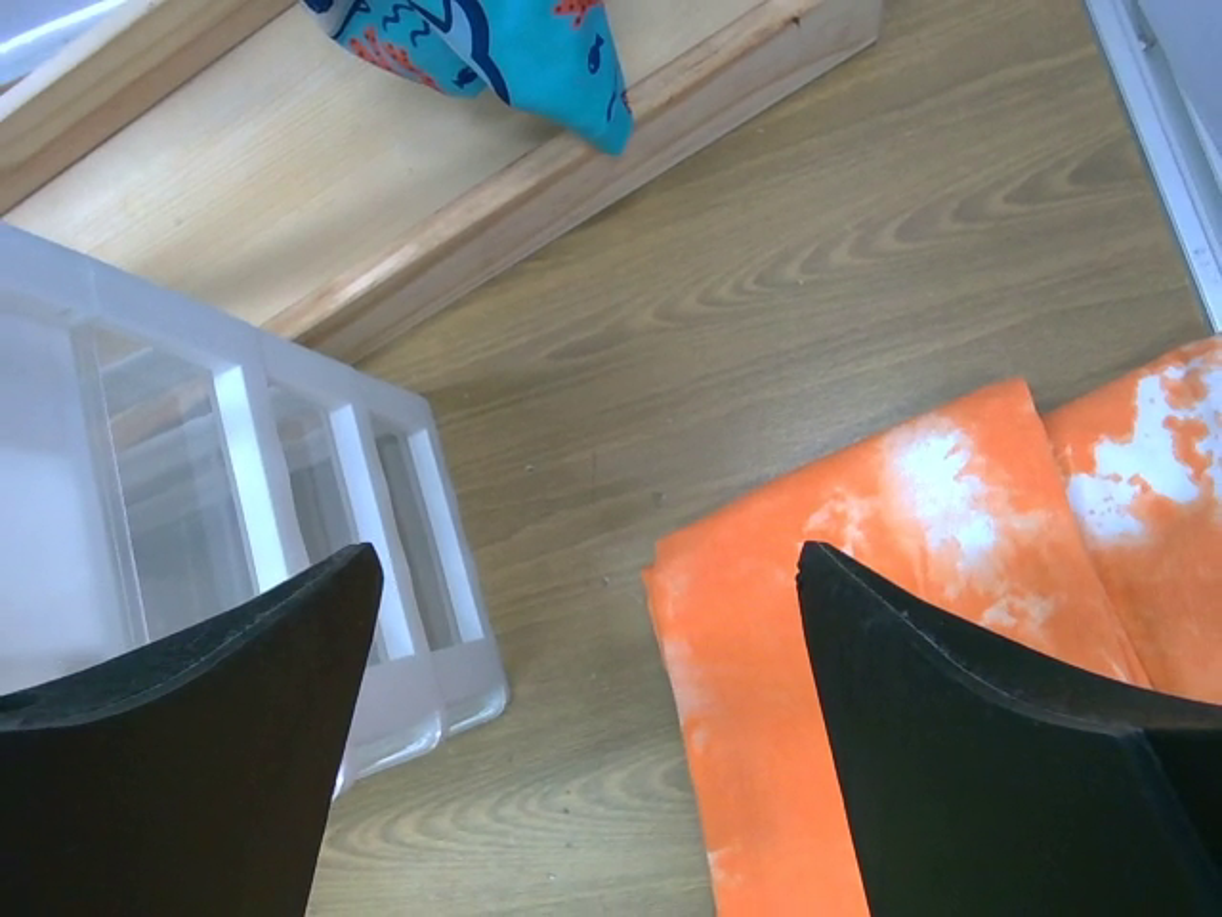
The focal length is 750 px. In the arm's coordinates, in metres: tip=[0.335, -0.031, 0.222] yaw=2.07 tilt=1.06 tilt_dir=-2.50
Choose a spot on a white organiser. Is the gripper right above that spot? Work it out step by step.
White organiser: at (249, 467)
Going straight down, the gripper lands at: (706, 575)
Error right in the picture ~ -0.136 m
Error up in the picture ~ 0.037 m
Picture right, in the arm's axes = (cos(yaw), sin(yaw)) = (cos(2.07), sin(2.07)) = (-0.479, 0.878)
Picture up, in the arm's axes = (-sin(yaw), cos(yaw)) = (-0.878, -0.479)
Move = error right * picture right + error up * picture up = -0.136 * (-0.479, 0.878) + 0.037 * (-0.878, -0.479) = (0.033, -0.137) m
New position = tip + move = (0.335, -0.031) + (0.033, -0.137) = (0.368, -0.168) m
Distance to move = sqrt(0.033**2 + (-0.137)**2) = 0.141 m
Lined up (within 0.02 m)? 0.141 >= 0.02, so no
